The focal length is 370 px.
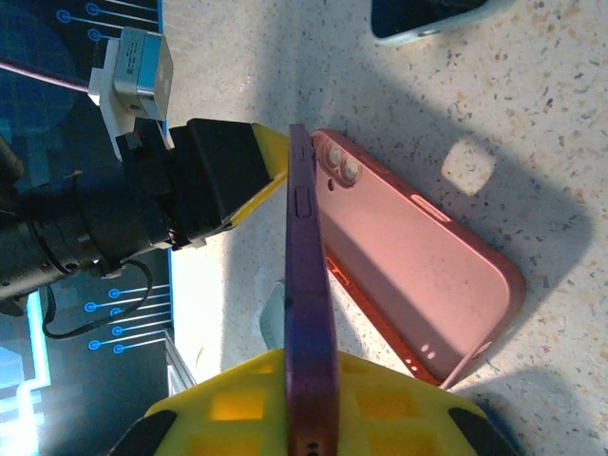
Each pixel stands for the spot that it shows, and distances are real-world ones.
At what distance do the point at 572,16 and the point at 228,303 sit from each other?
0.38 m

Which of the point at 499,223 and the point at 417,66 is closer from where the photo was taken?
the point at 499,223

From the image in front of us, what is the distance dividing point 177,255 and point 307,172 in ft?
1.77

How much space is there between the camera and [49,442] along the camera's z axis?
65.5 centimetres

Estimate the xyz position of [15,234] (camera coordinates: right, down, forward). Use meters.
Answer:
(-0.151, 0.001, 0.192)

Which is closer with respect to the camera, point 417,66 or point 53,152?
point 417,66

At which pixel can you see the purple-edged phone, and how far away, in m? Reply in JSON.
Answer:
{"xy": [306, 256], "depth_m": 0.079}

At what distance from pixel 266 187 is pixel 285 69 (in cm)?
11.2

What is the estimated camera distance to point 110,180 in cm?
20.6

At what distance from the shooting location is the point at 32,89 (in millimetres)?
556

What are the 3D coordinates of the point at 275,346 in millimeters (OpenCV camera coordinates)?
(-25, 95, 308)

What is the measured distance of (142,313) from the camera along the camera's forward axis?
70.5 centimetres

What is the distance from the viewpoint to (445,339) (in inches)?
6.81

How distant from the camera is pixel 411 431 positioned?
2.31 inches

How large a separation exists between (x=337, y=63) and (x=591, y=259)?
168 mm

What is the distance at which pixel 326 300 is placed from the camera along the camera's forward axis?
0.225ft

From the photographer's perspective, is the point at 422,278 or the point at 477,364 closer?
the point at 477,364

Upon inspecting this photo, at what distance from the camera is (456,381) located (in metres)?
0.17
